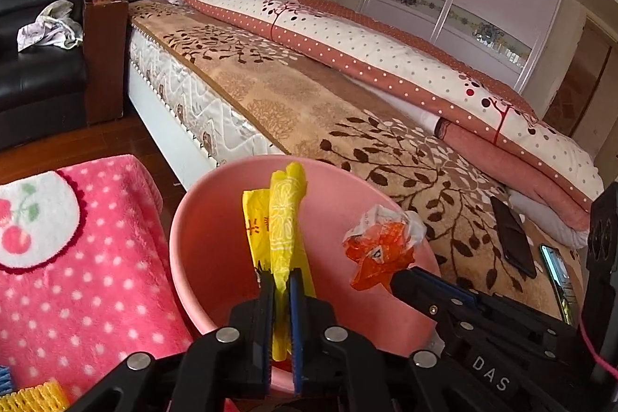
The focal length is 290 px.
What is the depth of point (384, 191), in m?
0.345
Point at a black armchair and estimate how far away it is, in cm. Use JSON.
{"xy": [44, 95], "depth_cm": 77.9}
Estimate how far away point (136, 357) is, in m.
0.066
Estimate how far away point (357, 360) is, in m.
0.068
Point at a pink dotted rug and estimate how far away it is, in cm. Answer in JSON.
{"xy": [54, 268], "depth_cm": 16.6}
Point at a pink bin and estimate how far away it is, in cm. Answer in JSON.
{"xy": [210, 256], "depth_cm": 25.9}
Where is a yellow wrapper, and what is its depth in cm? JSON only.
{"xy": [288, 184], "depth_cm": 13.2}
